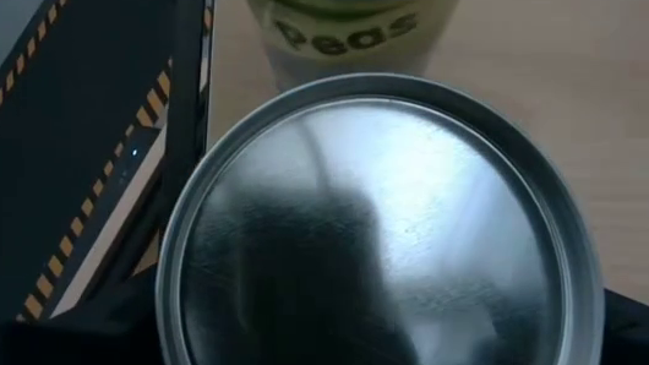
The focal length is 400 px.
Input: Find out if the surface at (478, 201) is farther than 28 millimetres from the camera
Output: yes
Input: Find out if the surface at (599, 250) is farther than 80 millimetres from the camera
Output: yes
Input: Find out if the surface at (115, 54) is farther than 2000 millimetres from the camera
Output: no
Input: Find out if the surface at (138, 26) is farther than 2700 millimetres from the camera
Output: no
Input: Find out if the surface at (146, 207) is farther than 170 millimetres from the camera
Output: yes
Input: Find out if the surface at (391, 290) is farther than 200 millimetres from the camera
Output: no
